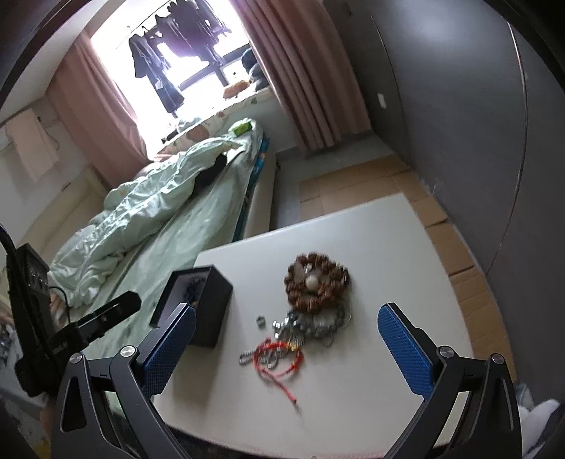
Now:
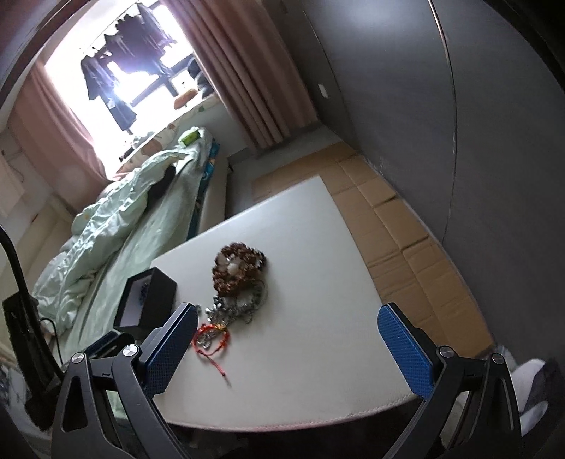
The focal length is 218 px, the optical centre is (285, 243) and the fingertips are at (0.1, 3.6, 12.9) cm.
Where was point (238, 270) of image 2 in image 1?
[319, 285]
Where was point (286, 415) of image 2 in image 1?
[362, 448]
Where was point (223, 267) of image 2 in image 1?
[299, 279]
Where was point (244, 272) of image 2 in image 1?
[330, 290]
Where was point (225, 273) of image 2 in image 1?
[301, 286]
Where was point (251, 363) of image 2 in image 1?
[329, 391]
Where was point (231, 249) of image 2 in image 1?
[309, 259]
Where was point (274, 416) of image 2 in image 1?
[347, 448]
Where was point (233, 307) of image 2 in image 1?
[310, 325]
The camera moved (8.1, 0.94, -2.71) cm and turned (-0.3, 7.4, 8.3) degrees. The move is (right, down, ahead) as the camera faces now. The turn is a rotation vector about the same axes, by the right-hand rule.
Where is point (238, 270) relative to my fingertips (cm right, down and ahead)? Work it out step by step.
Match in image 1: (319, 285)
Lens distortion: small
With the camera's turn undone = (319, 285) rotated by (0.3, -7.4, -8.3) degrees = (296, 280)
Disparity in x = 296 - 238 = 58 px
Pixels from centre = 296 - 285 = 11 px
Depth = (focal length × move right - pixels from centre × move ahead) / disparity = (218 × 8.1 - 11 × (-2.71)) / 58 = (1765.8 - (-29.81)) / 58 = 1795.61 / 58 = 31.0 cm
Right of the camera = (x - centre x) × depth / focal length = (238 - 285) × 31.0 / 218 = -6.7 cm
Down from the camera = (y - centre y) × depth / focal length = (270 - 243) × 31.0 / 218 = 3.8 cm
From the fingertips = (right, down, depth) - fingertips = (-6.7, 3.8, 31.0) - (0.1, 3.6, 12.9) = (-6.8, 0.2, 18.1) cm
If I closed now, would that point be between the fingertips? no
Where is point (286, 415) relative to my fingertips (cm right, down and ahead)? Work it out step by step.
Match in image 1: (362, 448)
Lens distortion: too large to triangulate
Depth by eye ≈ 16.4 cm
Right of the camera ≈ 0.1 cm
Down from the camera ≈ 16.7 cm
From the fingertips = (right, down, depth) - fingertips = (0.1, 16.7, 16.4) - (0.1, 3.6, 12.9) = (0.0, 13.1, 3.5) cm
If I closed now, would that point be between the fingertips? no
